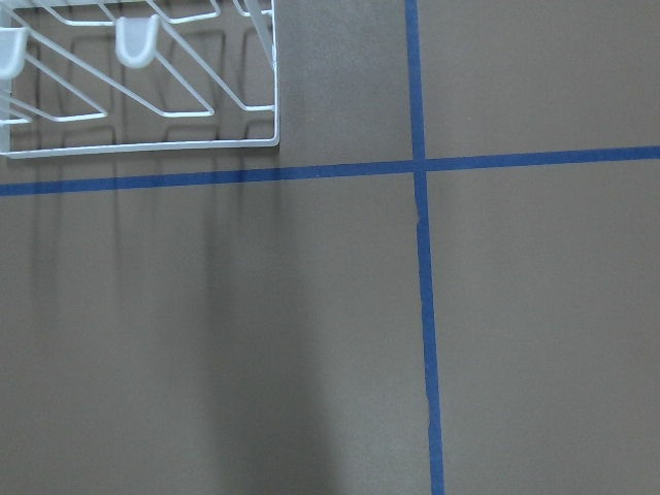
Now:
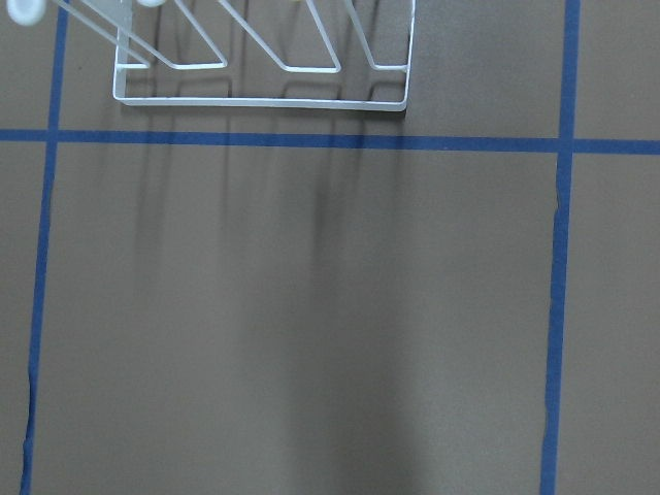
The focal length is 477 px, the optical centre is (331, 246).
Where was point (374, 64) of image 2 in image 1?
[244, 106]
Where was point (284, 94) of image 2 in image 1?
[166, 137]
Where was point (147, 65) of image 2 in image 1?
[30, 120]
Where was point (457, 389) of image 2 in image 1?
[350, 392]
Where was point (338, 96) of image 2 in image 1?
[217, 136]
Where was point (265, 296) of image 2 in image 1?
[165, 328]
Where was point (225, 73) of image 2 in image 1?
[107, 122]
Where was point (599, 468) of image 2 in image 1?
[479, 445]
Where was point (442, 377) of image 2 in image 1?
[336, 383]
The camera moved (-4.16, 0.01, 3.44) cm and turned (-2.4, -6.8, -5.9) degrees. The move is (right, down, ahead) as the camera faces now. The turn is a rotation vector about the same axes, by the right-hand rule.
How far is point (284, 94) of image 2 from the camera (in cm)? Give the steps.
Match in image 1: (166, 137)
Lens distortion: small
Corrected for the turn = (166, 137) rotated by (2.4, 6.8, 5.9) degrees = (238, 106)
Parallax in x = 238 - 284 = -46 px
Pixels from centre = 238 - 331 = -93 px
Depth = (focal length · move right - pixels from centre · move ahead) / parallax = (477 · (-4.16) - (-93) · 3.44) / (-46) = (-1984.32 - (-319.92)) / (-46) = -1664.4 / (-46) = 36.2 cm
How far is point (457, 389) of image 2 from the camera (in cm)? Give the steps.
Match in image 1: (350, 392)
Lens distortion: small
Corrected for the turn = (350, 392) rotated by (2.4, 6.8, 5.9) degrees = (392, 376)
Parallax in x = 392 - 457 = -65 px
Pixels from centre = 392 - 331 = 61 px
Depth = (focal length · move right - pixels from centre · move ahead) / parallax = (477 · (-4.16) - 61 · 3.44) / (-65) = (-1984.32 - 209.84) / (-65) = -2194.16 / (-65) = 33.8 cm
